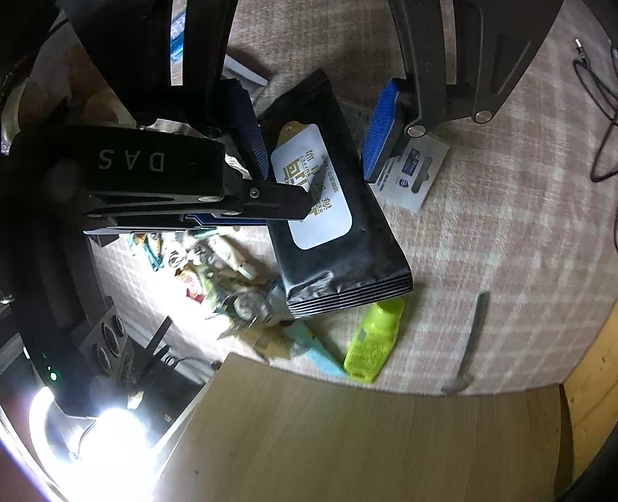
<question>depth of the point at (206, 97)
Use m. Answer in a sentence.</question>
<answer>That's 0.058 m.</answer>
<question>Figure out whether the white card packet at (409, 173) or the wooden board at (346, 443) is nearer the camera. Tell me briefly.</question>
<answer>The white card packet, by the look of it.</answer>
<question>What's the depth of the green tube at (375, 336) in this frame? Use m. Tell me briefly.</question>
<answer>Depth: 0.191 m.</answer>
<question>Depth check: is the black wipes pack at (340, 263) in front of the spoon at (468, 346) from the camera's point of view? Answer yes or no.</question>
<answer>yes</answer>
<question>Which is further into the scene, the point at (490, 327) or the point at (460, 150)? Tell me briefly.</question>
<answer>The point at (490, 327).</answer>
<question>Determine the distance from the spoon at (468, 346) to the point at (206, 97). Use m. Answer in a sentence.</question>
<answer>It's about 0.271 m.</answer>
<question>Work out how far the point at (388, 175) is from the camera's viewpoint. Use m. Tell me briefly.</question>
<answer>Looks like 0.151 m.</answer>
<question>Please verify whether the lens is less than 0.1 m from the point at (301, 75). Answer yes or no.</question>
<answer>no</answer>
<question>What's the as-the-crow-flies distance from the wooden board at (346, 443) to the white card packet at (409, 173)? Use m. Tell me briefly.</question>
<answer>Just about 0.282 m.</answer>
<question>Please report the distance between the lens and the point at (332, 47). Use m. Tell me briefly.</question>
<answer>0.127 m or so.</answer>
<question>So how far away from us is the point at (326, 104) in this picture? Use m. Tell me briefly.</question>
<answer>About 0.125 m.</answer>
